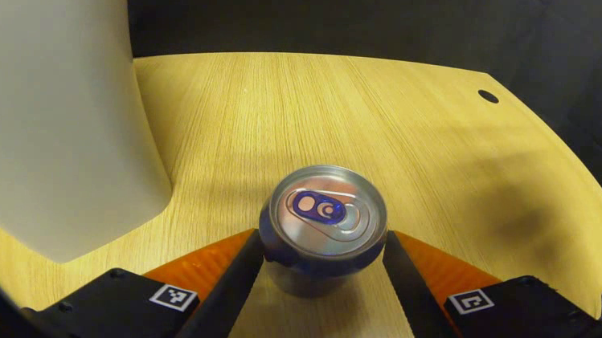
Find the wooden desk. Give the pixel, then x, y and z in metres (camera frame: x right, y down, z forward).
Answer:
(419, 144), at (0.170, -0.037, 0.340)

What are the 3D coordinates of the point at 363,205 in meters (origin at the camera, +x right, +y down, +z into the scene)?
(0.032, 0.022, 0.129)

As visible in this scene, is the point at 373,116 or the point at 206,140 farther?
the point at 373,116

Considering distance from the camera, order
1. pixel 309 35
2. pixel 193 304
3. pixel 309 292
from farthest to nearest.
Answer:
pixel 309 35 > pixel 309 292 > pixel 193 304

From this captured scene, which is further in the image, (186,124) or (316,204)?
(186,124)

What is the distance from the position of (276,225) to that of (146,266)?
0.576 ft

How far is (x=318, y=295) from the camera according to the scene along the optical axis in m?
0.20

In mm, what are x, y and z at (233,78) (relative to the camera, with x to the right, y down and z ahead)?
(-119, -172, 403)

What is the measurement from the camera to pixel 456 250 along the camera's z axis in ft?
0.77

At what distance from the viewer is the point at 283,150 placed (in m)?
0.31

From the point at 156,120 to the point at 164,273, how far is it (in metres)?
0.30

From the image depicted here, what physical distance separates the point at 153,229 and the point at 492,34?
78.5cm

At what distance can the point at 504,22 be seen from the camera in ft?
1.23

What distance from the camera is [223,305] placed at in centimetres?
9.1

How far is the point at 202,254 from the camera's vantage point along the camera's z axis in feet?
0.40

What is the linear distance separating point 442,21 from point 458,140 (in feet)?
1.01

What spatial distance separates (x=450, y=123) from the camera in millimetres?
378

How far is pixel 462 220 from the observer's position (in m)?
0.26
